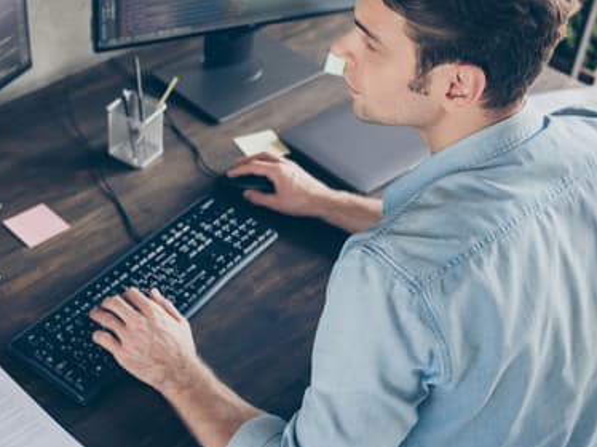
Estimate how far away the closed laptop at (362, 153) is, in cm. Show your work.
Opposite edges: (280, 133), (427, 154)
Physical size across the view ≈ 27.9 cm
Apparent size = √((427 − 280)² + (154 − 133)²) = 148 px
Focal length ≈ 990 px
Depth = focal length × physical size ÷ apparent size = 990 × 27.9 ÷ 148 = 186.6 cm
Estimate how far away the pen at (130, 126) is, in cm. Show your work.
Opposite edges: (124, 89), (133, 165)
Physical size across the view ≈ 13.7 cm
Apparent size = √((133 − 124)² + (165 − 89)²) = 77 px
Depth = focal length × physical size ÷ apparent size = 990 × 13.7 ÷ 77 = 176.1 cm
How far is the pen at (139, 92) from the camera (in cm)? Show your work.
Opposite edges: (136, 55), (141, 121)
Physical size across the view ≈ 11.8 cm
Apparent size = √((141 − 136)² + (121 − 55)²) = 66 px
Depth = focal length × physical size ÷ apparent size = 990 × 11.8 ÷ 66 = 177.0 cm
